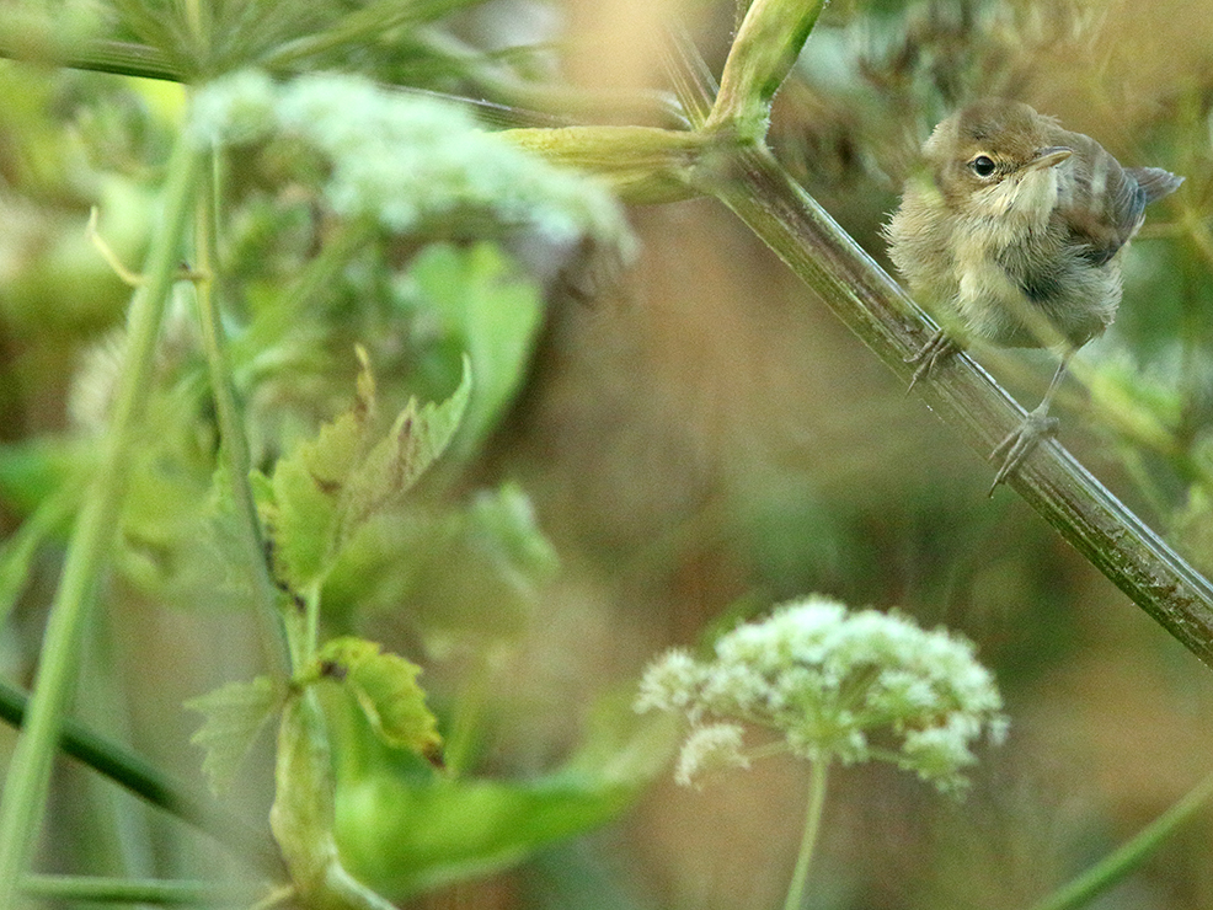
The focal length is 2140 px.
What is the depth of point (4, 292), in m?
0.484
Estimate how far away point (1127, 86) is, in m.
0.477
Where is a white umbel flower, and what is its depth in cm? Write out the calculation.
Pixel: (832, 690)
Endpoints: (642, 681), (999, 702)
Size in pixels = sqrt((999 - 642)^2 + (702 - 681)^2) = 358 px
Physical size: about 6.1 cm
Depth = focal length * physical size / size in pixels = 2140 * 6.1 / 358 = 36.5 cm
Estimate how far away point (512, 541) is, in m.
0.441
